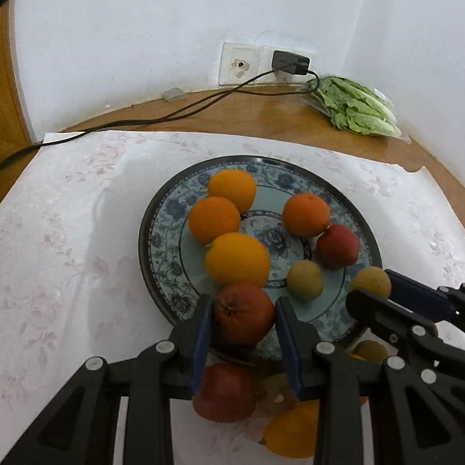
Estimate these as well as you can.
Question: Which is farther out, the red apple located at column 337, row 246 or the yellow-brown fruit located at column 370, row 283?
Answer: the red apple

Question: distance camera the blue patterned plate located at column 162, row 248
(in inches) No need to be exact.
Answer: roughly 6in

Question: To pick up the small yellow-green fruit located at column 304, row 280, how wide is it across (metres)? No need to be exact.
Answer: roughly 0.02m

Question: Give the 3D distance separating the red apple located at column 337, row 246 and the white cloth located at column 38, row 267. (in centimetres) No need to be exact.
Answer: roughly 22cm

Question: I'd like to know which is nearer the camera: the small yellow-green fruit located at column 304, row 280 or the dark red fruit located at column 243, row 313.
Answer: the dark red fruit

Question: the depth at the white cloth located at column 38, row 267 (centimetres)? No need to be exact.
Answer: roughly 13cm

